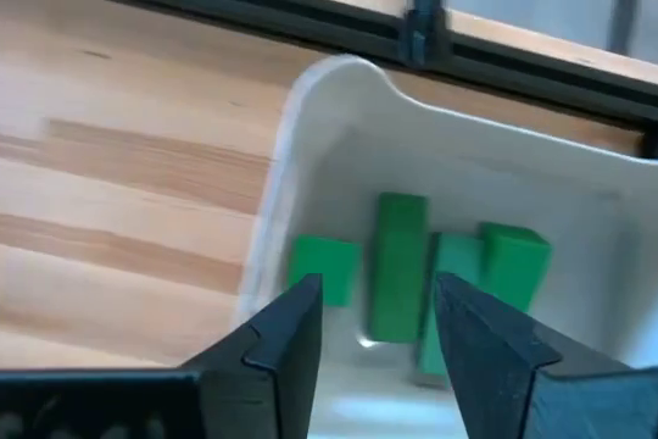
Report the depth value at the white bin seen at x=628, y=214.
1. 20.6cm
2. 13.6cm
1.
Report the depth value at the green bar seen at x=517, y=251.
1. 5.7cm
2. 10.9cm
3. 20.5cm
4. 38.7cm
3.
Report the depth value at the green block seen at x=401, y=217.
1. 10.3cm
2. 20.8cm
2.
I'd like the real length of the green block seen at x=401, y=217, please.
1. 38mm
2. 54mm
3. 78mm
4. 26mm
3.
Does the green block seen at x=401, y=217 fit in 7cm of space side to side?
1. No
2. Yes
2.
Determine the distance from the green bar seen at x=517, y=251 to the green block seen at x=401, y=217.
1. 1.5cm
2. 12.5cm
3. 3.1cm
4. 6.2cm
4.
